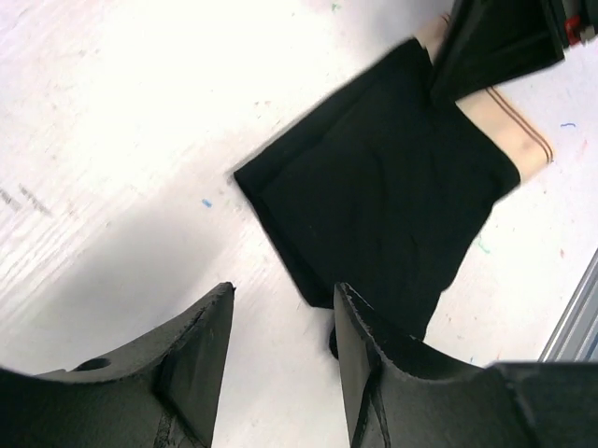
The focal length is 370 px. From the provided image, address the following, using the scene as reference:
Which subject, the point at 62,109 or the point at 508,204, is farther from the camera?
the point at 508,204

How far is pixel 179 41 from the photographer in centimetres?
20.5

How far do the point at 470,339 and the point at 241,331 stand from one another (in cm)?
21.2

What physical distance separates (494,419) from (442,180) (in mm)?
274

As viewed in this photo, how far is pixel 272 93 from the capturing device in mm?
230

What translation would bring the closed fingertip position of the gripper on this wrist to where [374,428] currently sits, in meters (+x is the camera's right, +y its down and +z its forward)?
(0.022, 0.017, -0.075)

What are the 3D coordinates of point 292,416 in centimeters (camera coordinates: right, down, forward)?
(-0.8, 13.1, 24.9)

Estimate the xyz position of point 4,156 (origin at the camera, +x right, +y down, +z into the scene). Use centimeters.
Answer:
(-14.5, -3.4, 17.3)

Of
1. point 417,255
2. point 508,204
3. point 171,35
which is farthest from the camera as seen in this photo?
point 508,204

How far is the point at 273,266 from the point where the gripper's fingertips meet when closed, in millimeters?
89

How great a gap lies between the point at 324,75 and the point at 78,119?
0.150 meters

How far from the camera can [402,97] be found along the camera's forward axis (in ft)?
0.880

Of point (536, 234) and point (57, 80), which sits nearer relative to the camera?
point (57, 80)

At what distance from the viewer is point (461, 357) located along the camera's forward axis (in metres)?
0.318

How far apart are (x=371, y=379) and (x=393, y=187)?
0.682 ft

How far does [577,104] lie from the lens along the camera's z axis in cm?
37.1

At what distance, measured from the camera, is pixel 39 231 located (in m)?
0.181

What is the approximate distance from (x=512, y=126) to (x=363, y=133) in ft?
0.464

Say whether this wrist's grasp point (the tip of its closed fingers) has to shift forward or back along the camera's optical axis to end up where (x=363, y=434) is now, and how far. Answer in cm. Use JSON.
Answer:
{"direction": "back", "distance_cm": 6.3}

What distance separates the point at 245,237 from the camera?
0.227 meters

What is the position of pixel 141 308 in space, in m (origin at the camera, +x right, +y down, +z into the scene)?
(-0.092, 0.046, 0.204)

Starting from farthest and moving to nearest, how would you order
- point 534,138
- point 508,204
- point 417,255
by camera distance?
1. point 508,204
2. point 534,138
3. point 417,255

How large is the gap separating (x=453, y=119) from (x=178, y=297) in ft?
0.792

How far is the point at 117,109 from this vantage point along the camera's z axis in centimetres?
19.3

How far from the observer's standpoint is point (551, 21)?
0.674ft

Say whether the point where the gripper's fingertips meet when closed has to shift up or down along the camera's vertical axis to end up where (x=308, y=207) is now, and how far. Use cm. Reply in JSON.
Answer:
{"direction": "up", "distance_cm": 3.7}

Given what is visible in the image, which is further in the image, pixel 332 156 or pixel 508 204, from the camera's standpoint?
pixel 508 204
